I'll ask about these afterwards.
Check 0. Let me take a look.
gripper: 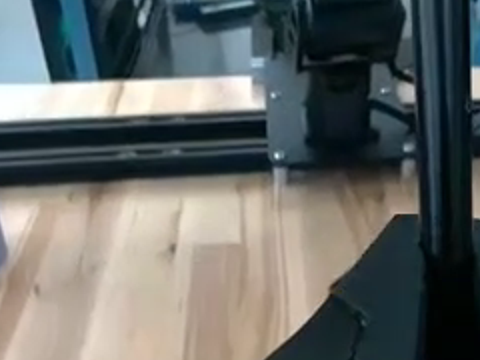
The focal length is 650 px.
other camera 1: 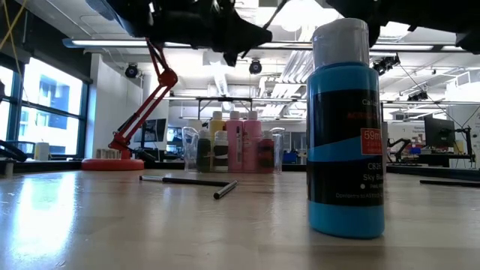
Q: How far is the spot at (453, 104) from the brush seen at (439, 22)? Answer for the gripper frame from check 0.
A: 10 mm
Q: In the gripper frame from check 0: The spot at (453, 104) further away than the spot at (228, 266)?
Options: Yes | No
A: No
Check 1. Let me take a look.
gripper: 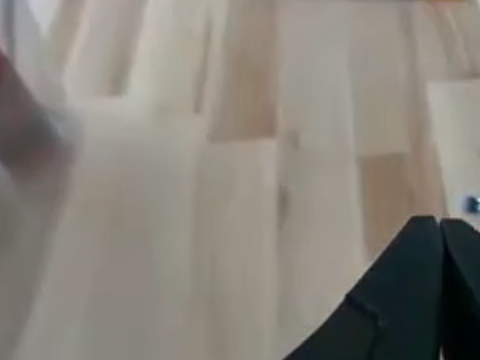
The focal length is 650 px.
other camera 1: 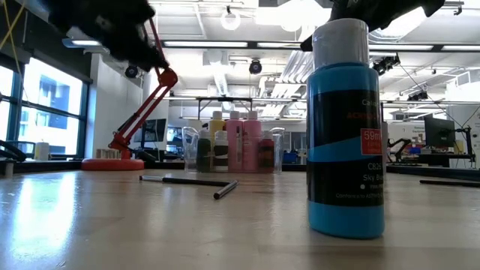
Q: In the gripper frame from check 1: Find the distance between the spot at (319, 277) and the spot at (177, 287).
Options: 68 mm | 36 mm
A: 68 mm
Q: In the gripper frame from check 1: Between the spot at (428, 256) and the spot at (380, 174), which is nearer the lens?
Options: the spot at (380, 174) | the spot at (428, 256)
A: the spot at (428, 256)
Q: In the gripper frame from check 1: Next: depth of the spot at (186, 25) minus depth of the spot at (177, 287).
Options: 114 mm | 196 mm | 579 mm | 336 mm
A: 114 mm
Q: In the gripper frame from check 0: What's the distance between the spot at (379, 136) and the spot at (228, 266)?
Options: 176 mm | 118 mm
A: 176 mm
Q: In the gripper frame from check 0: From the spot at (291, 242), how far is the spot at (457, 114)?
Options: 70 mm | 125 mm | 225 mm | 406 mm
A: 406 mm
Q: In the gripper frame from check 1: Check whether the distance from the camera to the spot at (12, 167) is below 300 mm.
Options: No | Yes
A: No
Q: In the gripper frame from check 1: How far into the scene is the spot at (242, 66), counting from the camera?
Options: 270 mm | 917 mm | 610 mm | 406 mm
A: 406 mm
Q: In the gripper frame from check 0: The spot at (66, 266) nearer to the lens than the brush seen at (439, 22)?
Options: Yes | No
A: No
